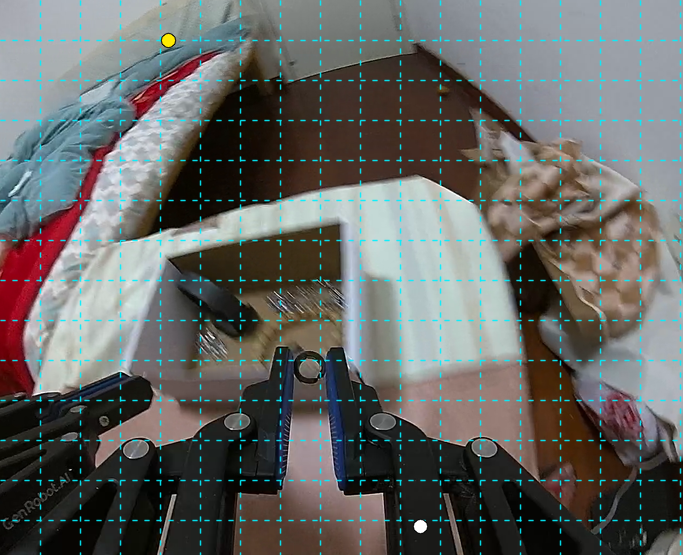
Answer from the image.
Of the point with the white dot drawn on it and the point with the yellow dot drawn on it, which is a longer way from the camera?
The point with the yellow dot drawn on it.

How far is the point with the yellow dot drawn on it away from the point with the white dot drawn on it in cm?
Approximately 236.1 cm.

